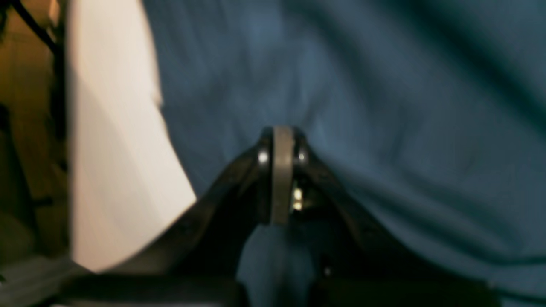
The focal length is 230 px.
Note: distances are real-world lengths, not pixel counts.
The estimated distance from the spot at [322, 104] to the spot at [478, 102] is 8.3 cm.
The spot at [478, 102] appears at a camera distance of 12.1 cm.
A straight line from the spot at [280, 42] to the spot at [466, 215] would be 15.2 cm long.
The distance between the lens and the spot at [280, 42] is 15.6 cm.
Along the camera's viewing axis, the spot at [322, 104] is 15.0 cm out.
